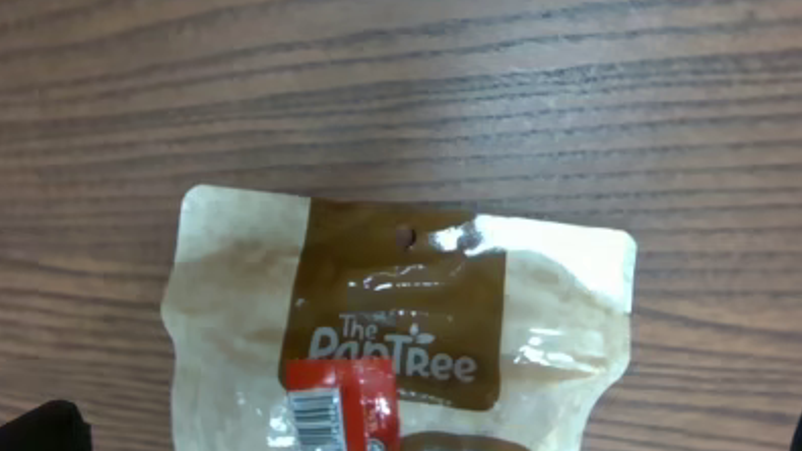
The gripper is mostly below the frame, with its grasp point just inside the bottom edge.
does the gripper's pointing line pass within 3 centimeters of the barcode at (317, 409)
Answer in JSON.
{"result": false}
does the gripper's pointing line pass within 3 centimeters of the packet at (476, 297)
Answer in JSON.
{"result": false}
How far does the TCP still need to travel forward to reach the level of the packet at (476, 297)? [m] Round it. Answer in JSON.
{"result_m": 0.11}
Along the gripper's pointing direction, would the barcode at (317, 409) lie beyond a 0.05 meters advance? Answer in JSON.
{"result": true}
